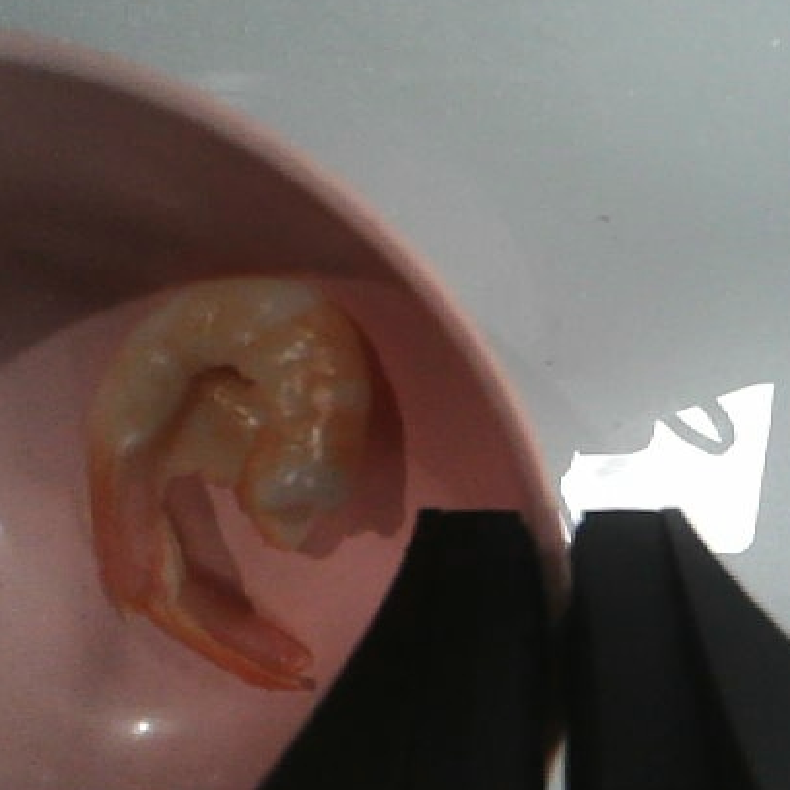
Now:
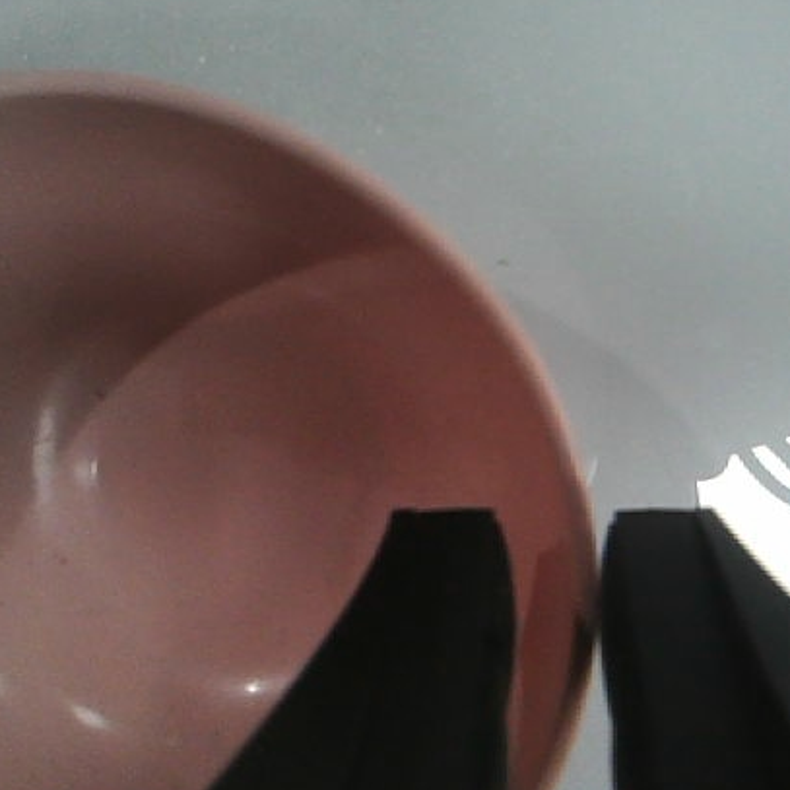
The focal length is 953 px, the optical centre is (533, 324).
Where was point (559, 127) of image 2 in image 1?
[684, 70]
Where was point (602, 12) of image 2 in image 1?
out of view
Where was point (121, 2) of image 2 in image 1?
out of view
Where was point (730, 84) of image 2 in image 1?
out of view
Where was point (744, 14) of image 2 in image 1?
out of view
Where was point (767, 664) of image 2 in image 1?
on the gripper
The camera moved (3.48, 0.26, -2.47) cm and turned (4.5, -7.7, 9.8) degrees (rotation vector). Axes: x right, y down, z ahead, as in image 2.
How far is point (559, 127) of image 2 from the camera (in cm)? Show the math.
Same point in image 1: (684, 70)
Lens distortion: small
Without the rotation = (684, 70) rotated by (-4.5, 7.7, -9.8) degrees = (774, 110)
Parallax in x = 774 - 559 = 215 px
Pixels from centre = 774 - 533 = 241 px
Depth = (focal length * move right - pixels from centre * move ahead) / parallax = (953 * 3.48 - 241 * (-2.47)) / 215 = (3316.44 - (-595.27)) / 215 = 3911.71 / 215 = 18.2 cm
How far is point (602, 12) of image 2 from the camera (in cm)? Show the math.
Same point in image 1: out of view, so can't triangulate
Depth ~ 18.0 cm
